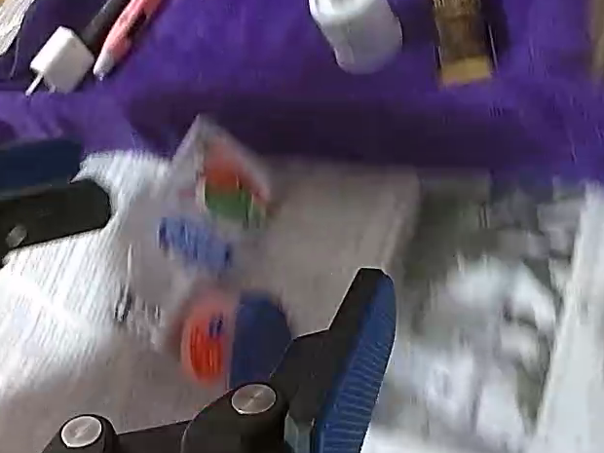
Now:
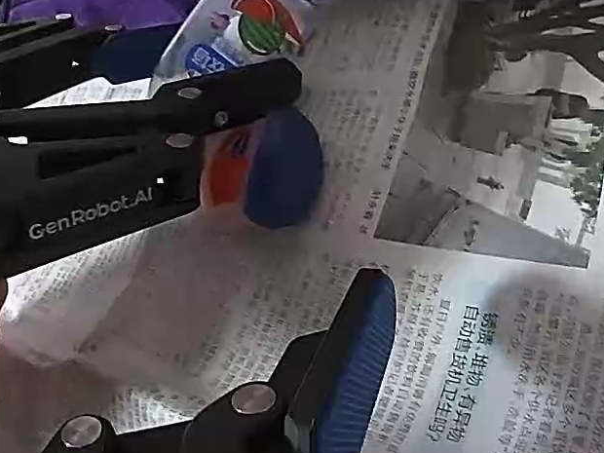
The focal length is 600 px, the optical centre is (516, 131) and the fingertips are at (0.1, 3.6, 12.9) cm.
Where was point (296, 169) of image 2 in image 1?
[269, 349]
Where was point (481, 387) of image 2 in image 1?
out of view
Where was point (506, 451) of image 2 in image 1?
out of view
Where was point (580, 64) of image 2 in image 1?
[531, 272]
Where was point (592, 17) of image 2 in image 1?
[547, 224]
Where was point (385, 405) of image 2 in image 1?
out of view
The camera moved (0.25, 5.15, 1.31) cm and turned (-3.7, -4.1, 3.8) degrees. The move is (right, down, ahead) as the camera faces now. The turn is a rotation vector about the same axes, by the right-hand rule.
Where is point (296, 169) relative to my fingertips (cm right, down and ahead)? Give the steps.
In image 1: (269, 349)
Lens distortion: too large to triangulate
Depth by eye ≈ 16.4 cm
Right of the camera ≈ -6.3 cm
Down from the camera ≈ 1.1 cm
Offset = (right, down, depth) - fingertips = (-6.3, 1.1, 16.4) - (0.1, 3.6, 12.9) = (-6.4, -2.5, 3.5) cm
Is that point where the fingertips would close? no
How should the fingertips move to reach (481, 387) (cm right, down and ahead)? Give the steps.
In image 1: out of view, so can't triangulate
Depth by eye ≈ 13.1 cm
Right of the camera ≈ -0.8 cm
Down from the camera ≈ 6.0 cm
Offset = (right, down, depth) - fingertips = (-0.8, 6.0, 13.1) - (0.1, 3.6, 12.9) = (-0.9, 2.4, 0.2) cm
Is that point where the fingertips would close? no
